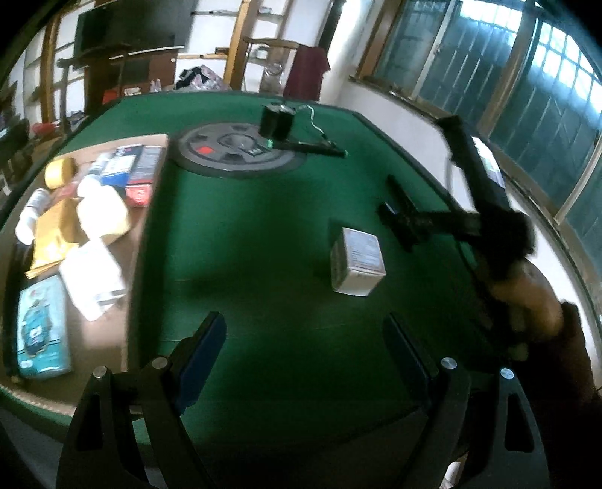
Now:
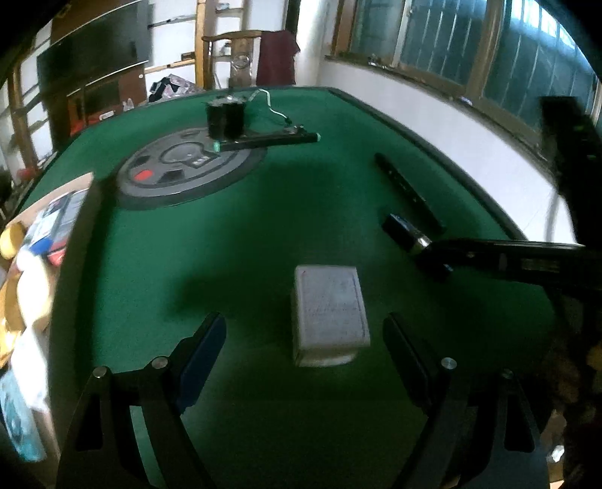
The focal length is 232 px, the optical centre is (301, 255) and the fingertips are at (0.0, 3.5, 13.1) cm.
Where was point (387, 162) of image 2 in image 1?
[396, 183]
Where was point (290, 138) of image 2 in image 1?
[325, 150]
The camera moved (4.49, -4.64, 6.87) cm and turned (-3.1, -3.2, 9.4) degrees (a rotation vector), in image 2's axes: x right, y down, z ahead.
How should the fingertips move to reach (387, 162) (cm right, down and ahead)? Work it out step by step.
Same point in image 1: (396, 183)
Lens distortion: too large to triangulate
Depth by eye ≈ 26.4 cm
Right of the camera ≈ 10.9 cm
Down from the camera ≈ -11.9 cm
Offset = (right, down, depth) − fingertips = (10.9, -11.9, 26.4) − (0.0, 3.5, 13.1) = (10.9, -15.4, 13.3) cm
Between the fingers? no
